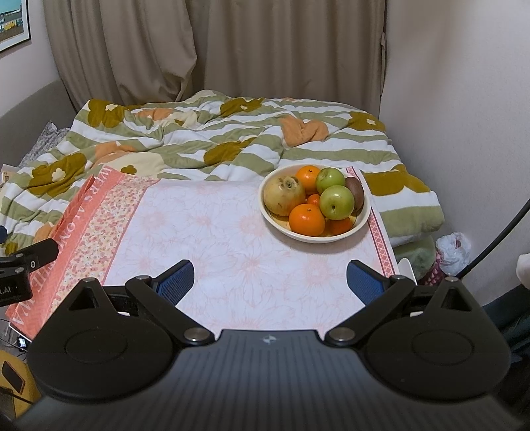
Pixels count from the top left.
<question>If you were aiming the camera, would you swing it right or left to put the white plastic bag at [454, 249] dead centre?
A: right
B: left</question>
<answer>A</answer>
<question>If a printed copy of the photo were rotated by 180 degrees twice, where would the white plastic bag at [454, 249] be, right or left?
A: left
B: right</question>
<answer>B</answer>
